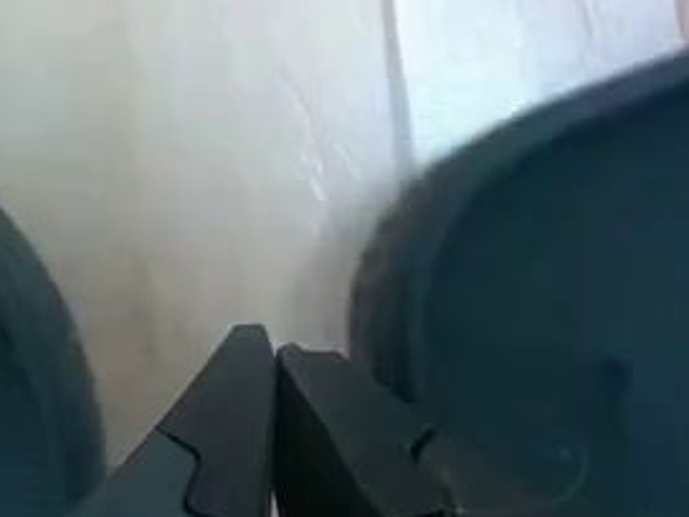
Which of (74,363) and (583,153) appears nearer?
(74,363)

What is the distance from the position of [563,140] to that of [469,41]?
0.021 meters

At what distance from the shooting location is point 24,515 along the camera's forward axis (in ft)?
0.330

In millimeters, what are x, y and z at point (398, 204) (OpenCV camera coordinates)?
(8, -9, 133)

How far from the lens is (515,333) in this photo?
136mm

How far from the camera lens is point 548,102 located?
0.445 feet

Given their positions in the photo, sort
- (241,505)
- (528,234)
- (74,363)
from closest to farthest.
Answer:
(241,505) → (74,363) → (528,234)

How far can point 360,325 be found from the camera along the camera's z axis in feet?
0.432

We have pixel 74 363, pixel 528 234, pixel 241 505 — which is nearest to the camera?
pixel 241 505

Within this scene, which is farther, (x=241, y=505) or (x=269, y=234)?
(x=269, y=234)

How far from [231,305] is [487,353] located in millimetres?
41

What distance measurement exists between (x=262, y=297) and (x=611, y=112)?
2.42 inches

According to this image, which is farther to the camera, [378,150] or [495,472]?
[378,150]

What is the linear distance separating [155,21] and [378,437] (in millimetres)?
83

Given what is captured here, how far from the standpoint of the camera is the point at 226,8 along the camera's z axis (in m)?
0.131

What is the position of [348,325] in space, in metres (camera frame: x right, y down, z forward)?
(0.000, 0.010, 0.132)

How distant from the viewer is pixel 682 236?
14.0 centimetres

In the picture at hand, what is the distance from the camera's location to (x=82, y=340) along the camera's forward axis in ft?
0.415

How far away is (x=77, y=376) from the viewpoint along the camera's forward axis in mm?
113

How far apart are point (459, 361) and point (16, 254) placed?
0.070 m

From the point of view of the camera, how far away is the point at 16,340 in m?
0.101

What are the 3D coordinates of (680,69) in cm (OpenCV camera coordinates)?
(5.1, -3.0, 13.8)
